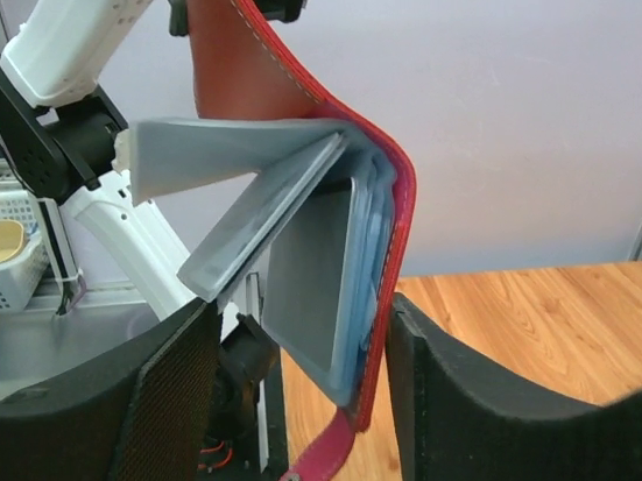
Q: Give me the depth of the point at <359, 211>. [millimeters] Digits only.
A: 123
Q: how far away is the point at <210, 46> from the point at <143, 172>
[millimeters] Digits only.
A: 43
Q: I need the actual distance from the point at <358, 403> to the point at <372, 348>, not the on-screen one. [millimeters] Digits only.
A: 15
Q: Can you measure the point at <180, 259> to the point at <601, 11>? [millimeters] Digits only.
A: 673
